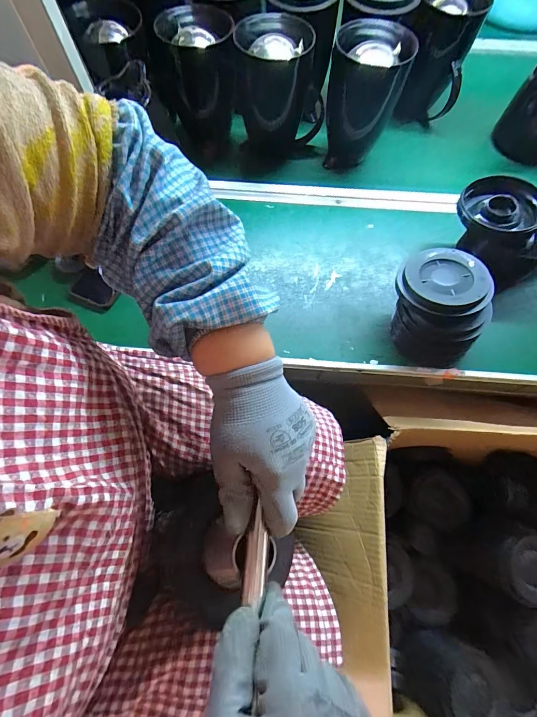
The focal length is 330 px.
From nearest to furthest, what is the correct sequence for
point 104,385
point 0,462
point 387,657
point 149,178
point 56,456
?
1. point 0,462
2. point 56,456
3. point 149,178
4. point 104,385
5. point 387,657

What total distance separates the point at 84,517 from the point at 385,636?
16.22 inches

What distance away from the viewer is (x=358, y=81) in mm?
579

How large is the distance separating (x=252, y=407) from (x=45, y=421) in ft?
0.443

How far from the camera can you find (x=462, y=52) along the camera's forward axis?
66.4cm

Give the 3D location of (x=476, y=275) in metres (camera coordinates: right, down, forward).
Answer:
(0.285, -0.114, 0.455)

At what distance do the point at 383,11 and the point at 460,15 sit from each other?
5.97 inches

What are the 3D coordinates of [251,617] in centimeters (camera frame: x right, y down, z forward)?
(-1.1, 17.6, 22.6)

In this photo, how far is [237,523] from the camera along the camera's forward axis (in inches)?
9.61

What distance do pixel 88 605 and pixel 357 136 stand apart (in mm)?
813

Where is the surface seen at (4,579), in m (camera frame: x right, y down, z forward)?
(-0.142, 0.119, 0.179)

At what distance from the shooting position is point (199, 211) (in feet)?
0.801

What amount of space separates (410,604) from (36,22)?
44.15 inches

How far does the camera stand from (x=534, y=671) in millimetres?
602

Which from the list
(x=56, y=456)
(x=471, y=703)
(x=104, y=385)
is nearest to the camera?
(x=56, y=456)

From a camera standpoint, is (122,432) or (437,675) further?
(437,675)

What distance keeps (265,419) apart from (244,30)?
680 mm

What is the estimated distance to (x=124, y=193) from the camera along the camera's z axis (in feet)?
0.746

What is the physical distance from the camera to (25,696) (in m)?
0.172

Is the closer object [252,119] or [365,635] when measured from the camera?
[365,635]

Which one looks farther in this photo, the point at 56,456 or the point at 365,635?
the point at 365,635

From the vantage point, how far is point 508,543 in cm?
60.5

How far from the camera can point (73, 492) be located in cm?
19.9
